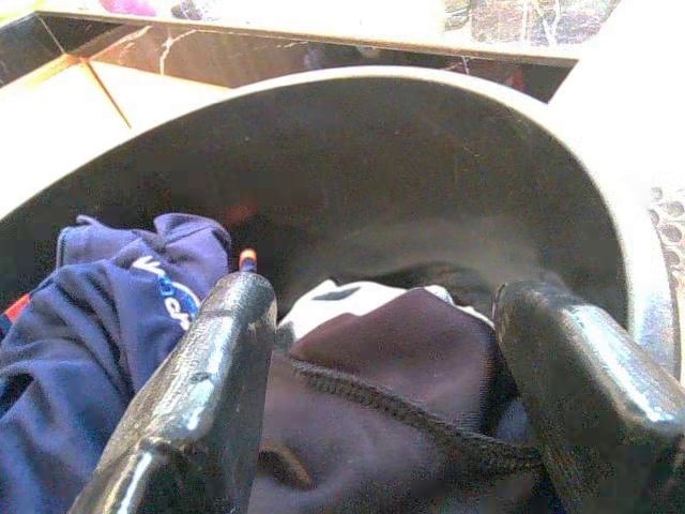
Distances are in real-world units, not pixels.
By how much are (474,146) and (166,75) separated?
0.63 meters

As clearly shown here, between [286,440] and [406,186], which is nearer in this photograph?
[286,440]

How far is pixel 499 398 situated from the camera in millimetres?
111

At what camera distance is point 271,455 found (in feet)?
0.38

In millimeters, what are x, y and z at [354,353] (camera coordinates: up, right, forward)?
(-32, 2, 144)

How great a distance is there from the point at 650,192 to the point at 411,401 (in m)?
0.13

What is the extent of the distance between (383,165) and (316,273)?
0.300 feet

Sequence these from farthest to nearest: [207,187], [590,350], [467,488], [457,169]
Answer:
[207,187]
[457,169]
[467,488]
[590,350]

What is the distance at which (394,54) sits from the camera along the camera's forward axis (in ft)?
1.26

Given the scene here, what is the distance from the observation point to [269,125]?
0.789 ft

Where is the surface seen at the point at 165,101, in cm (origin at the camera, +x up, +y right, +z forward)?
(26.1, -30.8, 72.8)

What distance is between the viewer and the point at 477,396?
11.0 cm

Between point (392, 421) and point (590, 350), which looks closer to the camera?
point (590, 350)

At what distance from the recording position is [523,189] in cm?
17.4

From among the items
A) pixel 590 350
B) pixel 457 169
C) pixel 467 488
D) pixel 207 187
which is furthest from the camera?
pixel 207 187

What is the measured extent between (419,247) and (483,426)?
6.14 inches

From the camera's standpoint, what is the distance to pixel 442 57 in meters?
0.35

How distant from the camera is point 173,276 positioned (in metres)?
0.22

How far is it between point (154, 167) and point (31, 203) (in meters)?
0.07

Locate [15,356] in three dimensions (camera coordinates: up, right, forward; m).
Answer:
(-0.039, -0.132, 0.171)

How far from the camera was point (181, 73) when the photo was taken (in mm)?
636

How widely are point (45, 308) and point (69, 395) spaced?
1.92 inches
